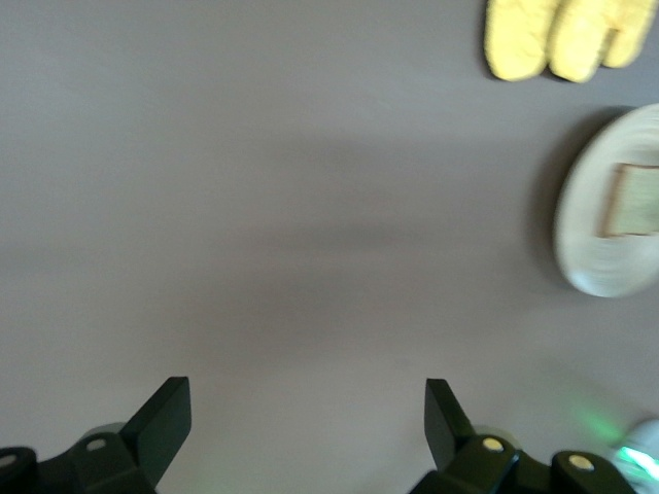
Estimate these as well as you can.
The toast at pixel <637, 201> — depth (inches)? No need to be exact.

About 25 inches

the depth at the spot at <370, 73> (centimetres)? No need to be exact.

About 46 centimetres

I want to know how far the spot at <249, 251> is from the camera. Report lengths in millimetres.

About 480 millimetres

